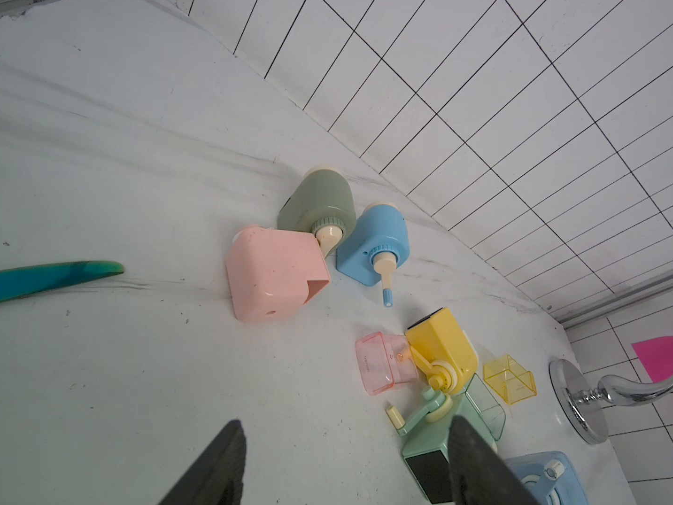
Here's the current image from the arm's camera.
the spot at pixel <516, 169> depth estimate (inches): 23.5
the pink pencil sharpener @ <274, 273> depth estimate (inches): 9.8
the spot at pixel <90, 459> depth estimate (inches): 6.8
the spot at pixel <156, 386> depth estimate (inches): 8.2
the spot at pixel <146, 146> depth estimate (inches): 11.5
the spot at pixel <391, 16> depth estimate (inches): 18.1
